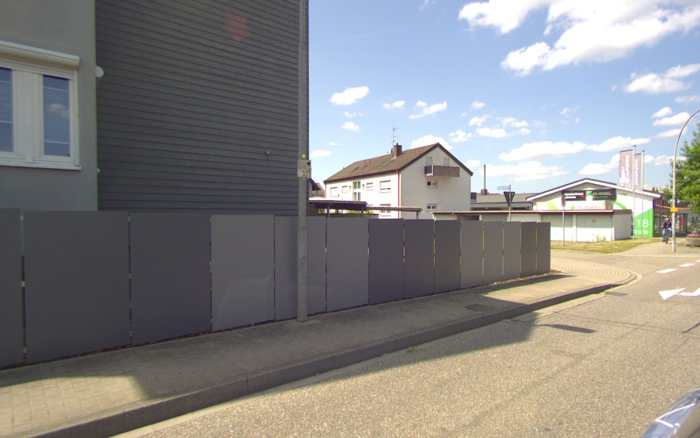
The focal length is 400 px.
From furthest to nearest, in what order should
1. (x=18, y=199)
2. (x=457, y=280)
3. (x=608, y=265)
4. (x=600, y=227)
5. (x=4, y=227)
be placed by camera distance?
(x=600, y=227), (x=608, y=265), (x=457, y=280), (x=18, y=199), (x=4, y=227)

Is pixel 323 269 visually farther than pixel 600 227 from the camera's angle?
No

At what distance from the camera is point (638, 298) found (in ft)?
27.7

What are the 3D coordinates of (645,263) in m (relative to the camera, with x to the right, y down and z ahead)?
(11.41, 1.64, 15.48)

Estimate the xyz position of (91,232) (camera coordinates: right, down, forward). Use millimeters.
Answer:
(-2664, 134, 4106)

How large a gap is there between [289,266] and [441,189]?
148 ft

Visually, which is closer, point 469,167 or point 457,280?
point 457,280

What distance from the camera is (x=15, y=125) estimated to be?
5.13 m

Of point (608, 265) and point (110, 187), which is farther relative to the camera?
point (608, 265)

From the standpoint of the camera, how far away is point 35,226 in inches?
150

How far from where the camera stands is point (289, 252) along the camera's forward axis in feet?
18.6

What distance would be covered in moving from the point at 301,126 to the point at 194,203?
10.9ft

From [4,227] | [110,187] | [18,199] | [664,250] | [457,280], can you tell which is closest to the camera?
[4,227]

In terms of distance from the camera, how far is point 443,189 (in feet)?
161

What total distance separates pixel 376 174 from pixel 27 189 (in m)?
46.3

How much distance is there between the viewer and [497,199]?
68918mm

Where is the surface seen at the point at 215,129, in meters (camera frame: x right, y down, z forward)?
(-2.68, -1.72, 7.98)

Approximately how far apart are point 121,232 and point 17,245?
875 mm

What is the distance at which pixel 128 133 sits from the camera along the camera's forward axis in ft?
22.9

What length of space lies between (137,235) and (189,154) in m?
3.61

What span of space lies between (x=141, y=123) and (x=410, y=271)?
216 inches

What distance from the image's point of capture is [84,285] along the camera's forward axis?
13.3 ft

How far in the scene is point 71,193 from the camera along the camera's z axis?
5473mm
